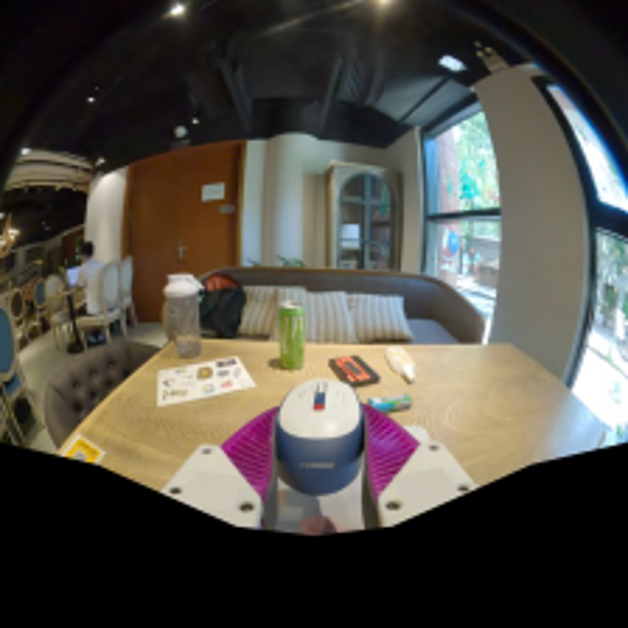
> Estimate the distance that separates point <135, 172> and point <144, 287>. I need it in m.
1.81 m
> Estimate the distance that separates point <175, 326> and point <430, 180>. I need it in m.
2.60 m
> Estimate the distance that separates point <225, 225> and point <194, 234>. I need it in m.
0.44 m
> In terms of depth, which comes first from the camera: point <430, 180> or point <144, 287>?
Point <430, 180>
